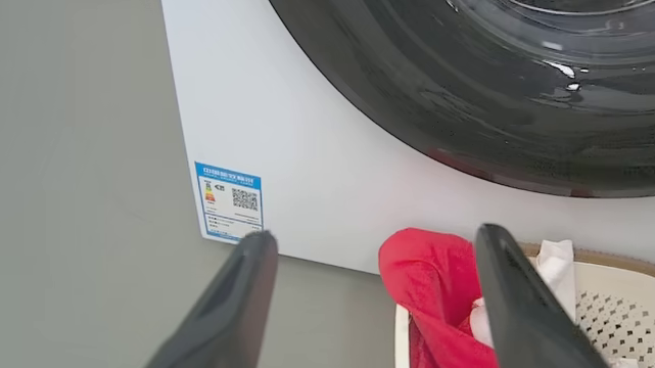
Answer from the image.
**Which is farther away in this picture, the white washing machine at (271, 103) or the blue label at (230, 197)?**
The blue label.

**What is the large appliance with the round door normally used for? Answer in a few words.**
Washing clothes

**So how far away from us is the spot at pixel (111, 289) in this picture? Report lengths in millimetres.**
Roughly 533 mm.

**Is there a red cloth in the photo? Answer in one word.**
Yes

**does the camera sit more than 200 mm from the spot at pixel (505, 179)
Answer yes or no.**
Yes.

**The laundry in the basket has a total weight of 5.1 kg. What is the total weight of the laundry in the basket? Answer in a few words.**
5.1 kg

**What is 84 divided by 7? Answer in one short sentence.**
84 divided by 7 is 12.

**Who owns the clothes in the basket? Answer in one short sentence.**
The photo can't show who owns them, so I can't tell.

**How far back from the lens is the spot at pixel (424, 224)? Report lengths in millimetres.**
Roughly 468 mm.

